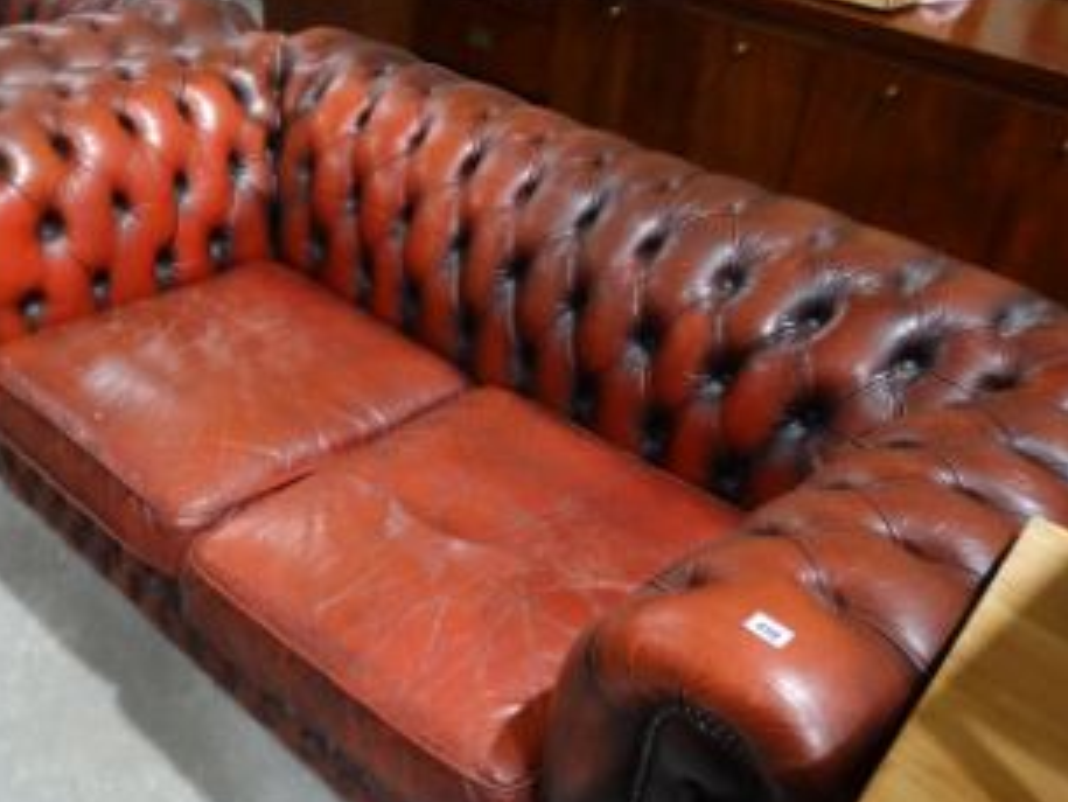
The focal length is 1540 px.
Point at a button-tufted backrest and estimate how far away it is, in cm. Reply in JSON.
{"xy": [642, 278], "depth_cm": 194.7}
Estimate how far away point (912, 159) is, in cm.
260.8
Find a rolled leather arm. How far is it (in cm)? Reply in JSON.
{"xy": [828, 628], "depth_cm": 137.1}
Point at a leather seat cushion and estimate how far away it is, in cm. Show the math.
Position in the image: (442, 593)
Endpoints: (274, 691), (667, 474)
Span in pixels = √((667 − 274)² + (691 − 474)²) = 449 px
Physical span ≈ 51.9 cm
Distance from the camera = focal length × physical span ÷ span in pixels = 1540 × 51.9 ÷ 449 = 178.0 cm
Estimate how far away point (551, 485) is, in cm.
192.2
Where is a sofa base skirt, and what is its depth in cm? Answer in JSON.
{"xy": [348, 779], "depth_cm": 187.5}
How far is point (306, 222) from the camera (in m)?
2.376
